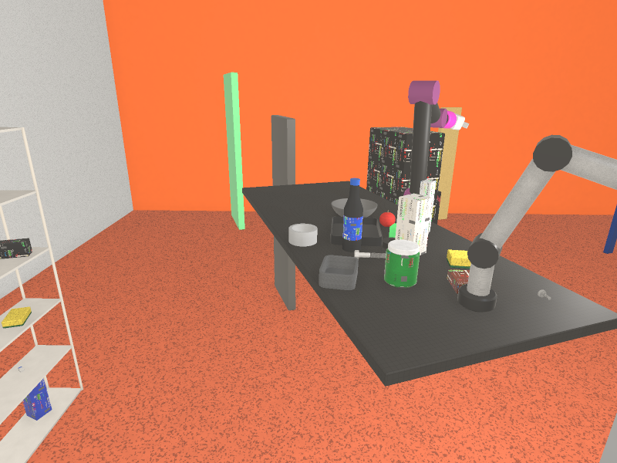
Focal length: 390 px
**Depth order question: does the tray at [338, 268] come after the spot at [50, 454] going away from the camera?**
No.

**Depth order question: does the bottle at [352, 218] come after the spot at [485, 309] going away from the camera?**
Yes.

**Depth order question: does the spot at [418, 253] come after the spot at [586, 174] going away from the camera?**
Yes.

